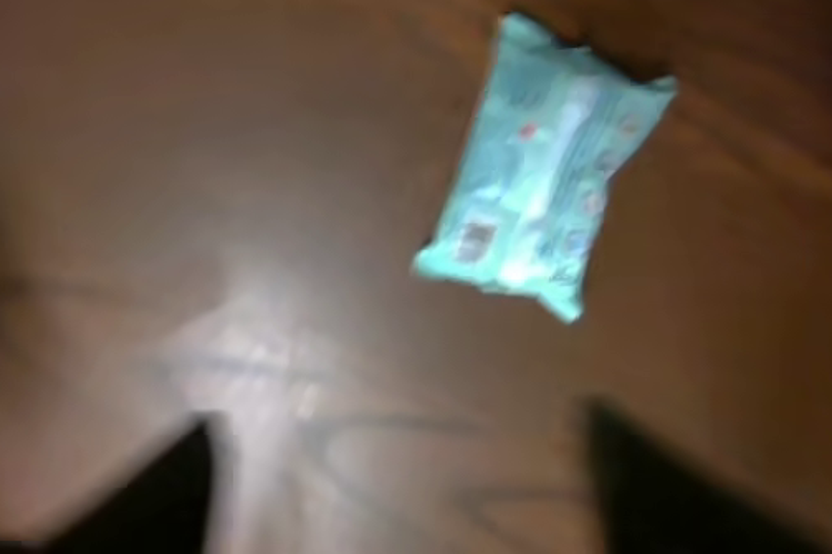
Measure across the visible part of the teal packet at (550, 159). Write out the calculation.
Real size ~ 12.6 cm
Endpoints: (502, 292), (590, 50)
Apparent size = sqrt((590 - 502)**2 + (292 - 50)**2) = 258 px
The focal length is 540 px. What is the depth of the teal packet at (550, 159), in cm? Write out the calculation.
Depth = focal length * real size / apparent size = 540 * 12.6 / 258 = 26.4 cm
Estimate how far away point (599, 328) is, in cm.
28.5
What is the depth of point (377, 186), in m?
0.274
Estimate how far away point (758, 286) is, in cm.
27.7
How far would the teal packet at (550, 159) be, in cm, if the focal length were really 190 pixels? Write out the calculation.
Depth = focal length * real size / apparent size = 190 * 12.6 / 258 = 9.3 cm
